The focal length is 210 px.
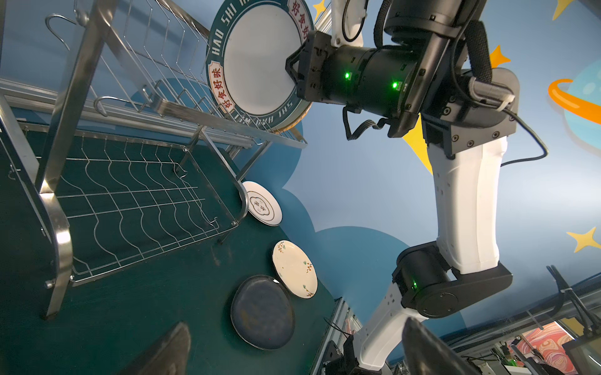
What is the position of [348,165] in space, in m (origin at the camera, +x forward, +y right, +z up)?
(0.746, 0.189, 0.144)

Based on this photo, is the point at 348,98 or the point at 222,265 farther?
the point at 222,265

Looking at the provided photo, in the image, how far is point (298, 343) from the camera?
0.534 metres

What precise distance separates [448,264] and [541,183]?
505 millimetres

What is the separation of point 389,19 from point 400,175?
22.09 inches

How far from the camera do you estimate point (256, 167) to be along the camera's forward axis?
88.8 centimetres

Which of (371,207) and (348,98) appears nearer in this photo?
(348,98)

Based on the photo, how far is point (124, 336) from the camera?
0.308 m

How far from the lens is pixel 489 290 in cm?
29.3

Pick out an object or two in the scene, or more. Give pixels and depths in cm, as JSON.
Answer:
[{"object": "black plate", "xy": [262, 311], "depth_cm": 50.2}, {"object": "floral plate", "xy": [295, 269], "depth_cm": 70.1}]

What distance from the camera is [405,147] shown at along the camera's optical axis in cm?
67.0

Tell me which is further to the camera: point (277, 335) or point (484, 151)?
point (277, 335)

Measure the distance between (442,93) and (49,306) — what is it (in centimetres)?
48.3

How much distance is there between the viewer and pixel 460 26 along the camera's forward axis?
0.552 ft

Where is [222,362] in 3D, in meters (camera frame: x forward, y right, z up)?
(0.383, -0.134, -0.261)

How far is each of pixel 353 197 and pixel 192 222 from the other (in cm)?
52.6

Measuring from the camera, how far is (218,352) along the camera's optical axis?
0.390m

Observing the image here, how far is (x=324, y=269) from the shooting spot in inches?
33.29
